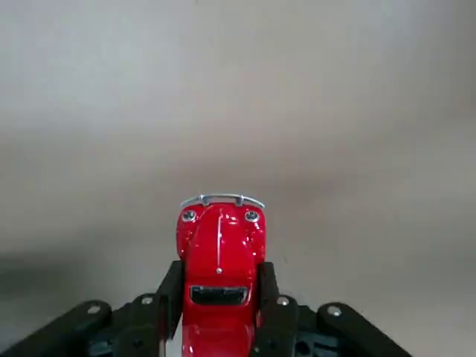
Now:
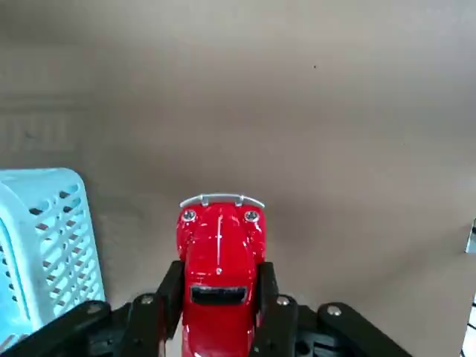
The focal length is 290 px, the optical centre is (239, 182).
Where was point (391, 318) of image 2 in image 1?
out of view
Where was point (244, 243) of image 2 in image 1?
moved
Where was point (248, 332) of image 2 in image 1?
moved
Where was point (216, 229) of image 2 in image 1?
moved
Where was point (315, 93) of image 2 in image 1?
[290, 281]
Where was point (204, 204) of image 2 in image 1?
moved
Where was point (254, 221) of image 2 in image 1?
moved
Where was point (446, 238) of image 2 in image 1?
out of view
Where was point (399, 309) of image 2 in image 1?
out of view
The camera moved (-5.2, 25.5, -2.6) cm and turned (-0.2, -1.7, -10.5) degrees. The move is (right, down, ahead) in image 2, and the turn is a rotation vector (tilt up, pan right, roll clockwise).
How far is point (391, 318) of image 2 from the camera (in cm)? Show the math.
Same point in image 1: out of view, so can't triangulate
Depth by eye ≈ 48.3 cm
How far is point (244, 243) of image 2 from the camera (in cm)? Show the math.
Same point in image 1: it moved, so can't triangulate
Depth by eye ≈ 13.7 cm
